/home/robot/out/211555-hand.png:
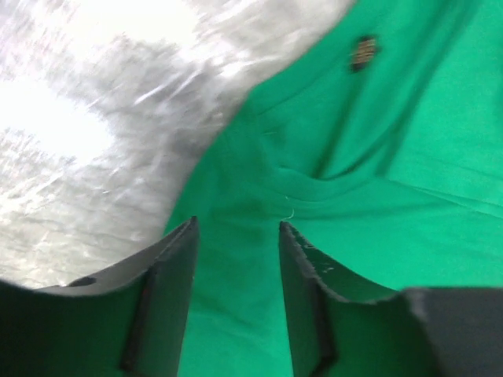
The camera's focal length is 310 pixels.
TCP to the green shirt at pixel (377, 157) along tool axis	0.058 meters
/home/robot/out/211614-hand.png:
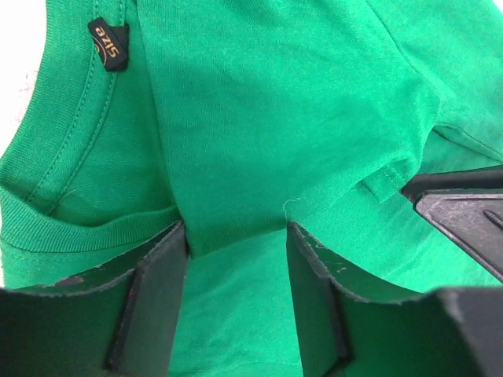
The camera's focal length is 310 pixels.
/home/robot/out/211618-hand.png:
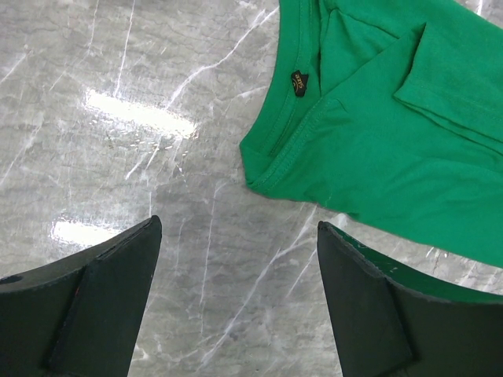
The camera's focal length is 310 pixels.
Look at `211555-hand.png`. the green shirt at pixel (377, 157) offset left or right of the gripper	0.085 meters to the right
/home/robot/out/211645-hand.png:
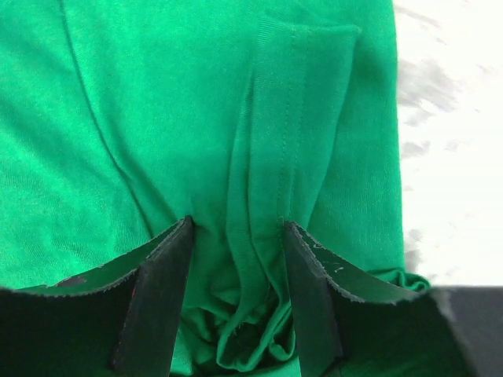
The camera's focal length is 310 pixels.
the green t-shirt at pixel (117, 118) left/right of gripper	left
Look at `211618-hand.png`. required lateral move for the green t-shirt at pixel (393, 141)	right
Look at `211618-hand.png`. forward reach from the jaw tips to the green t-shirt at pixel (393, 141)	0.114 meters
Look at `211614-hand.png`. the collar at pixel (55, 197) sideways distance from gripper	0.075 meters to the left
